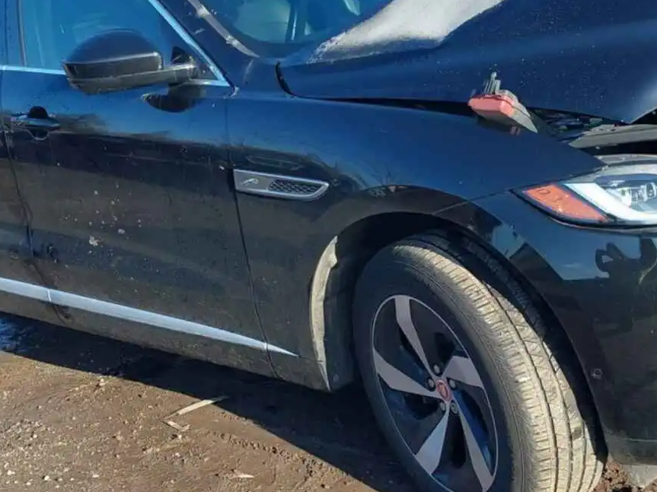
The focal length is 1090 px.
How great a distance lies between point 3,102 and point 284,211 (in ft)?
4.99

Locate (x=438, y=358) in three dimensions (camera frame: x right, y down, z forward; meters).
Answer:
(0.30, 0.31, 3.00)

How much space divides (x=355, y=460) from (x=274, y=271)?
775 millimetres

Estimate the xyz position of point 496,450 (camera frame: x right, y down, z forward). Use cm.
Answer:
(45, 55, 289)

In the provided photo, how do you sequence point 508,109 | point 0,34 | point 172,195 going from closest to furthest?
point 508,109 < point 172,195 < point 0,34

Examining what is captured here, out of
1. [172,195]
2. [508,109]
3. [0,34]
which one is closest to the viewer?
[508,109]

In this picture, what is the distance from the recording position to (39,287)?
4.38 metres

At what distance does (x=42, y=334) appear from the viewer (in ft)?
18.3

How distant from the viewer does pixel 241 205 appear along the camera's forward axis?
337 cm

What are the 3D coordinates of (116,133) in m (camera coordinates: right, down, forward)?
(-0.72, -0.38, 3.71)

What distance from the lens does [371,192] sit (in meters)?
2.98

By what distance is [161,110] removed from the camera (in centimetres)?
356

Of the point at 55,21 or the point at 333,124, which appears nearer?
the point at 333,124

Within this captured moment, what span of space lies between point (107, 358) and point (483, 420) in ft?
8.28

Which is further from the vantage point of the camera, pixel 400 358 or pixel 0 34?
pixel 0 34

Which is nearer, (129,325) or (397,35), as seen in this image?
(397,35)

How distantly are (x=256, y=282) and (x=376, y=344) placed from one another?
0.48 meters

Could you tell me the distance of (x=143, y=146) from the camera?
11.9 ft

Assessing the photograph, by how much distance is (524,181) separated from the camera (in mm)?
2699

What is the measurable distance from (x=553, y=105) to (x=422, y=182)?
40 centimetres

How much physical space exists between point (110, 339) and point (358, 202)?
2.28 m

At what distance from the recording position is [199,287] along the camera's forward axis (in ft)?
11.9

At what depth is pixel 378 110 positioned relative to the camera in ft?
9.88
